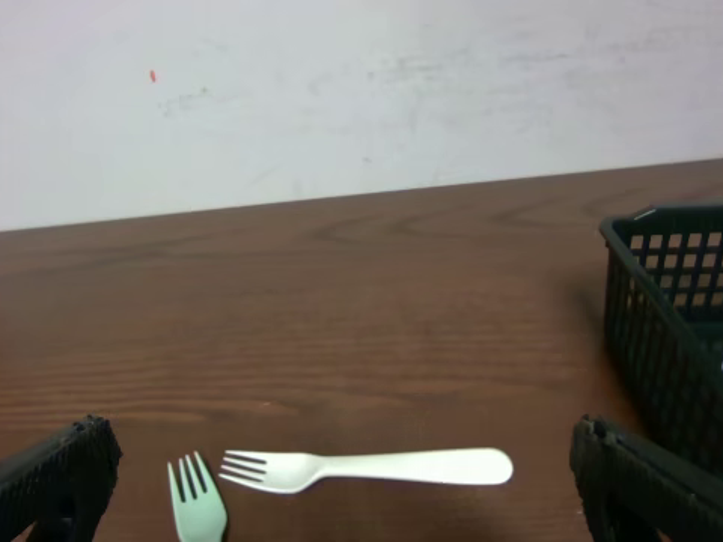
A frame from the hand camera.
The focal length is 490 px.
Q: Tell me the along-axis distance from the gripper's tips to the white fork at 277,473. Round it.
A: 13 centimeters.
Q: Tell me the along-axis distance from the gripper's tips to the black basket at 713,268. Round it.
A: 23 centimeters.
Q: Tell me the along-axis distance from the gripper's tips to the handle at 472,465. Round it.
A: 13 centimeters.
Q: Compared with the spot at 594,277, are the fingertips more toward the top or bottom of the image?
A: Bottom.
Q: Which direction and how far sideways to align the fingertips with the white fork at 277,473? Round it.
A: Left by 4 centimeters.
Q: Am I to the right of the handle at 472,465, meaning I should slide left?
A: No.
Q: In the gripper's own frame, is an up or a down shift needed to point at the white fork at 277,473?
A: Down.
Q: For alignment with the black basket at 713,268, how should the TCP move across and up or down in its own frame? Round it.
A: Right by 25 centimeters, down by 7 centimeters.
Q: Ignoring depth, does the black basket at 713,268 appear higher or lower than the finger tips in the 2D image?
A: Higher.
